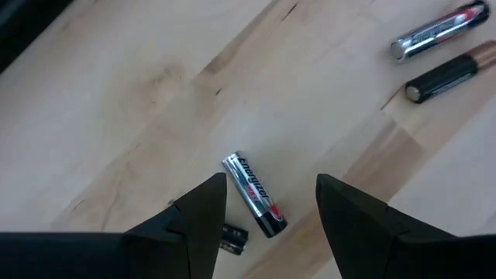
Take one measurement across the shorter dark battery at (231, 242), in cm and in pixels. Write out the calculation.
Real size ≈ 1.3 cm
Endpoints: (228, 251), (237, 228)
Size in the image = √((237 - 228)² + (251 - 228)²) = 25 px
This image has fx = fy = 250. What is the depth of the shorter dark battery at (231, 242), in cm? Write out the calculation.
Depth = focal length × real size / size in the image = 250 × 1.3 / 25 = 13.0 cm
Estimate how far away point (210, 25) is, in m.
0.156
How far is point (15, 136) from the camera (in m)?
0.161
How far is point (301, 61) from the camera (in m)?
0.150
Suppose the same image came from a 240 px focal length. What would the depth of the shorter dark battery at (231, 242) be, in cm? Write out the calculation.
Depth = focal length × real size / size in the image = 240 × 1.3 / 25 = 12.5 cm
